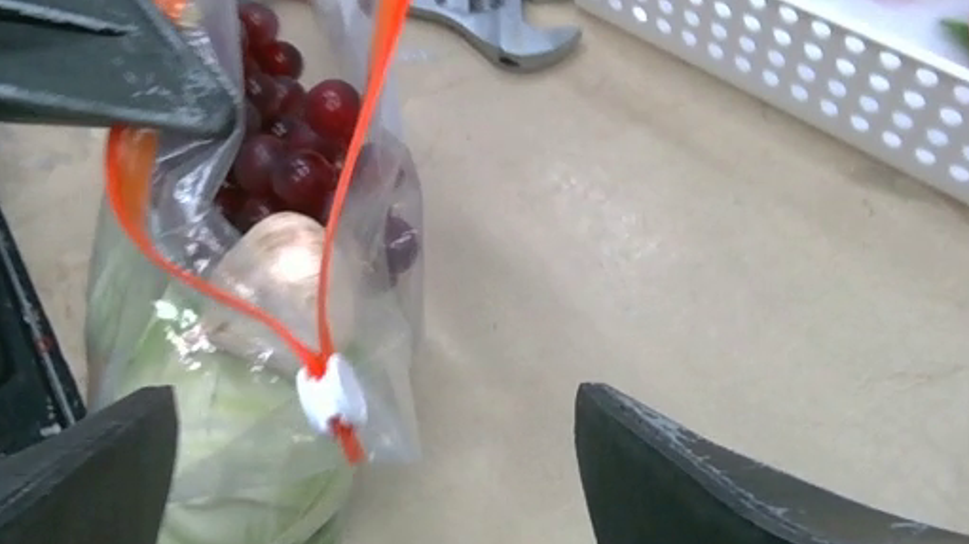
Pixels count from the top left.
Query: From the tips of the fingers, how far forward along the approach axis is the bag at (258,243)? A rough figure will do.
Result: 8 cm
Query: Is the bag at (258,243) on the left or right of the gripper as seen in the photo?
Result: left
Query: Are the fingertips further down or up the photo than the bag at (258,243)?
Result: down
